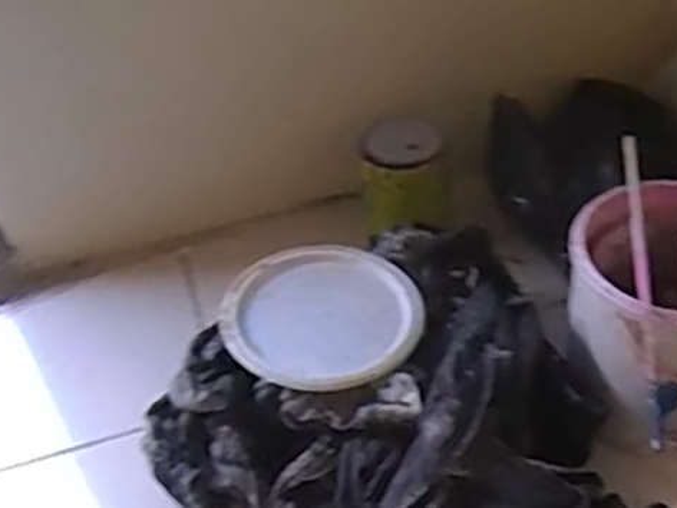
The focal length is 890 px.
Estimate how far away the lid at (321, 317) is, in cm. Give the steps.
Opposite edges: (217, 317), (425, 317)
Physical span ≈ 19.1 cm
Span in pixels = 425 − 217 = 208 px
Depth = focal length × physical span / span in pixels = 890 × 19.1 / 208 = 81.7 cm
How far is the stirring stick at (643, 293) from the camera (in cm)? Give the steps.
Opposite edges: (627, 135), (659, 449)
Physical span ≈ 26.7 cm
Span in pixels = √((659 − 627)² + (449 − 135)²) = 316 px
Depth = focal length × physical span / span in pixels = 890 × 26.7 / 316 = 75.2 cm
